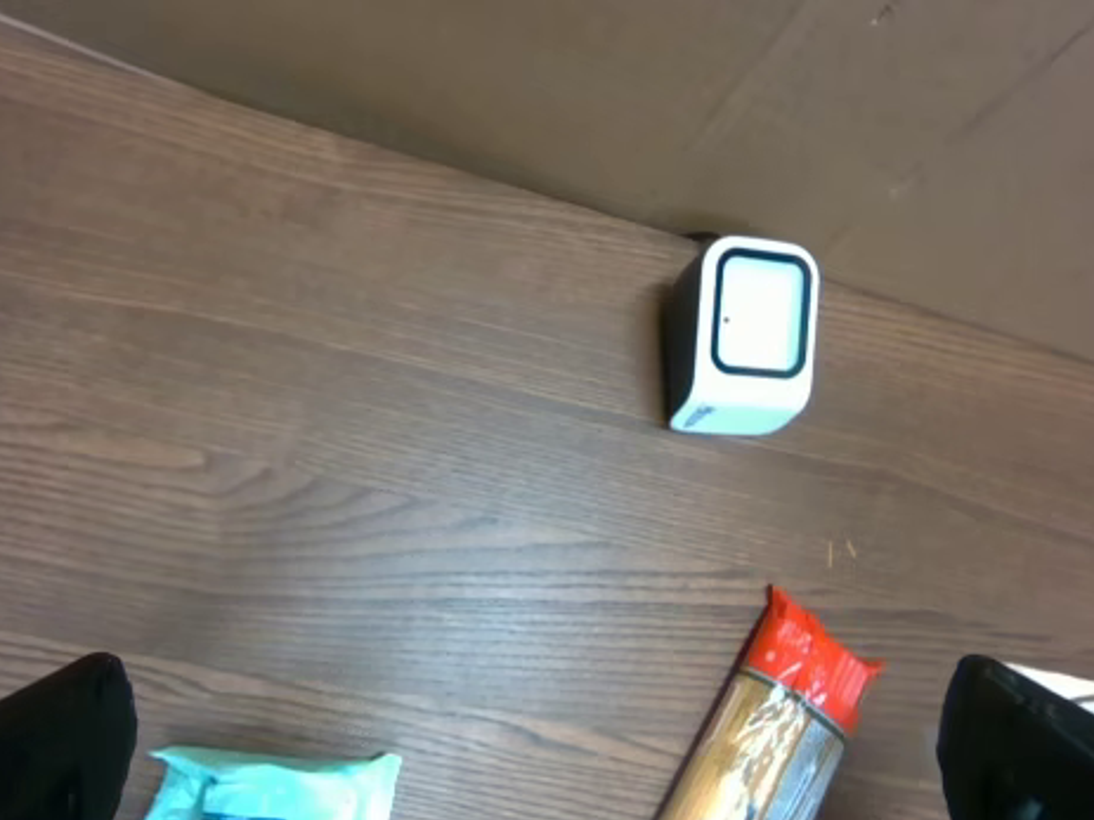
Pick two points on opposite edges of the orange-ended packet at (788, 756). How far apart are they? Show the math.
Physical size: about 9.2 cm
Opposite edges: (712, 719), (831, 777)
Size in pixels = sqrt((831 - 712)^2 + (777 - 719)^2) = 132 px
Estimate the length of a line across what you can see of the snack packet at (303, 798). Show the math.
Physical size: about 12.4 cm
Opposite edges: (157, 798), (391, 798)
Size in pixels = 391 - 157 = 234 px
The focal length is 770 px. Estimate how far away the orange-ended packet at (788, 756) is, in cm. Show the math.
Distance = focal length * physical size / size in pixels = 770 * 9.2 / 132 = 53.7 cm
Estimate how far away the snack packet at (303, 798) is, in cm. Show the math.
Distance = focal length * physical size / size in pixels = 770 * 12.4 / 234 = 40.8 cm
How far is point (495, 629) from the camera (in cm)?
49.0
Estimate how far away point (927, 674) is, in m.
0.56
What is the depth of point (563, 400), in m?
0.55
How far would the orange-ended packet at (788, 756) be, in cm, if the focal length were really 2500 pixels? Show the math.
Distance = focal length * physical size / size in pixels = 2500 * 9.2 / 132 = 174.2 cm
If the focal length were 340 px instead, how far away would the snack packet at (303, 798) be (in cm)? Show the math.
Distance = focal length * physical size / size in pixels = 340 * 12.4 / 234 = 18.0 cm
